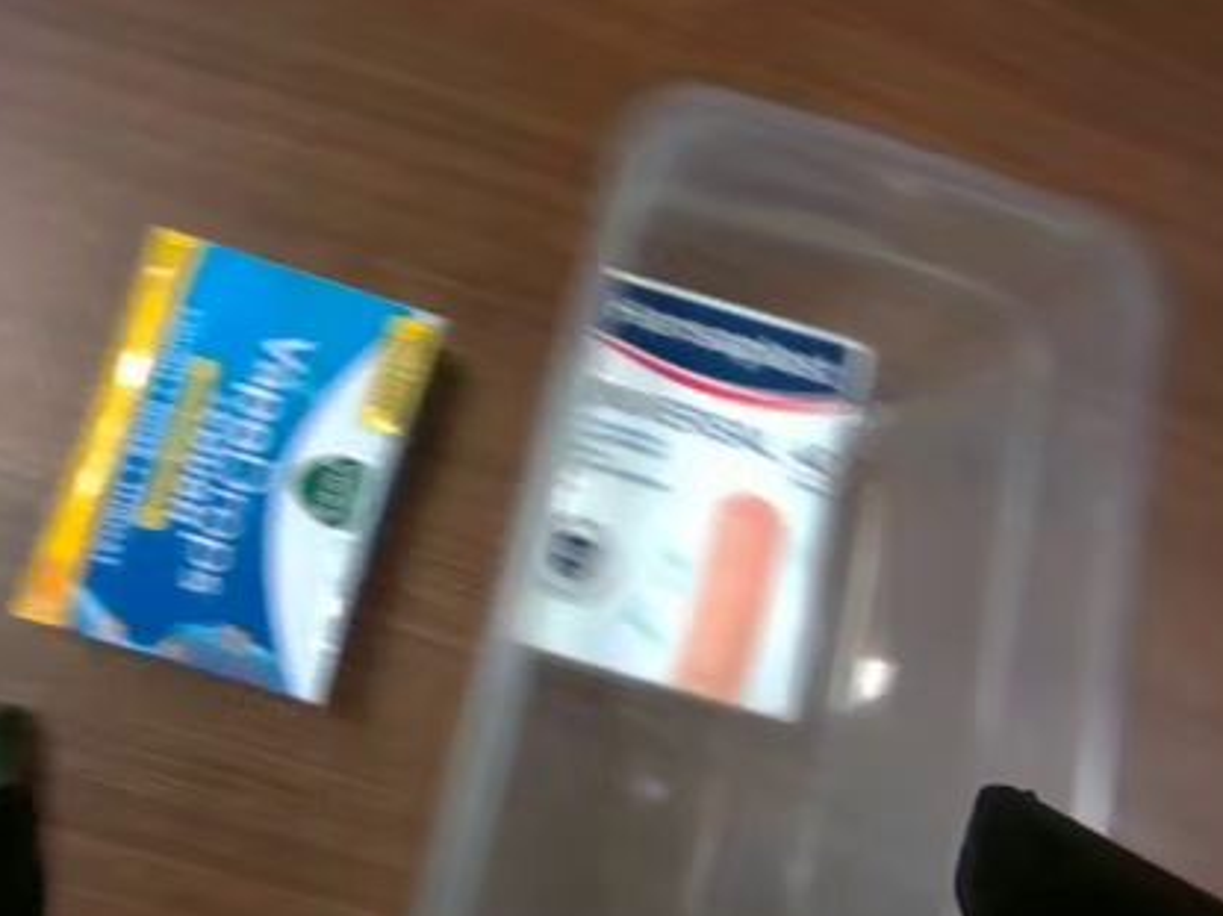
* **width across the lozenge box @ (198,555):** 0.08 metres
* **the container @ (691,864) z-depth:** 0.29 metres
